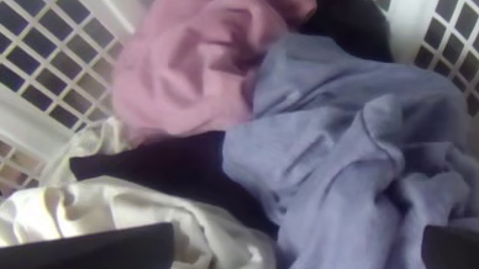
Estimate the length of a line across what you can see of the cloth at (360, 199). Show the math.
Physical size ≈ 11.7 cm
Edge pixels: (277, 242), (465, 147)
Apparent size = √((465 - 277)² + (242 - 147)²) = 211 px
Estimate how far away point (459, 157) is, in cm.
20.6
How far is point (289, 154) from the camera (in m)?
0.24
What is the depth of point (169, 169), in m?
0.31
